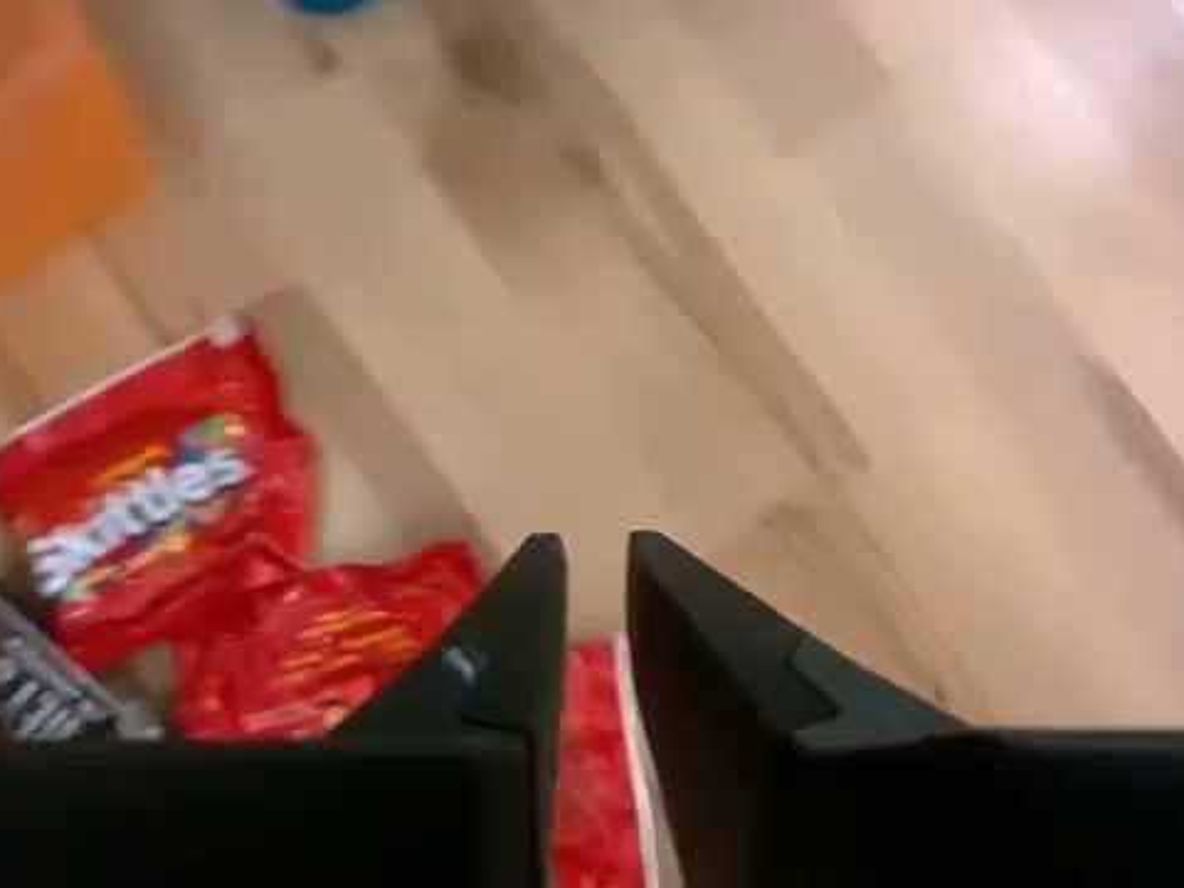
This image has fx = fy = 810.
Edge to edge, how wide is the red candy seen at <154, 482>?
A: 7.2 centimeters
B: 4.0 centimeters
A
